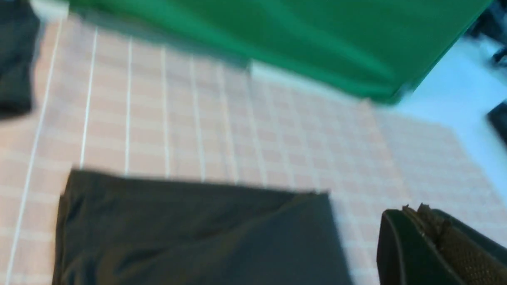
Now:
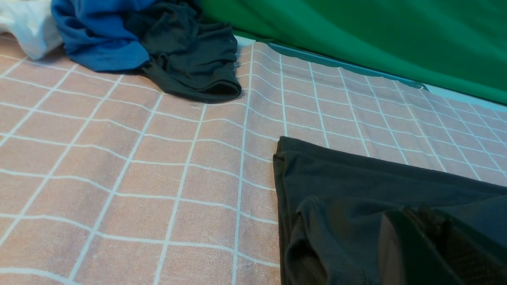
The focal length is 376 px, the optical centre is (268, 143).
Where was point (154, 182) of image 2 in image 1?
out of view
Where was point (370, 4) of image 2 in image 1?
out of view
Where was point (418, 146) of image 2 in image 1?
[221, 151]
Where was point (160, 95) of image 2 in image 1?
out of view
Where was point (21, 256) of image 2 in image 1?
out of view
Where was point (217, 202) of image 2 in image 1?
out of view
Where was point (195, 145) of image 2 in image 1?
out of view
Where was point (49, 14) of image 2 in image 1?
out of view
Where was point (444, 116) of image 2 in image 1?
[257, 108]
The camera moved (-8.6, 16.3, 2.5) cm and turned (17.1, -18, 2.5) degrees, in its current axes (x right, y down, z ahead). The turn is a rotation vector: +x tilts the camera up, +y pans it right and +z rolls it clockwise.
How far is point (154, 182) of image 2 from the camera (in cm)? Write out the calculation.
Same point in image 1: out of view, so can't triangulate
Depth ≈ 30.2 cm
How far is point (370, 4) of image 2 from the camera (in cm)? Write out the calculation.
Same point in image 1: out of view, so can't triangulate
Depth ≈ 59.8 cm
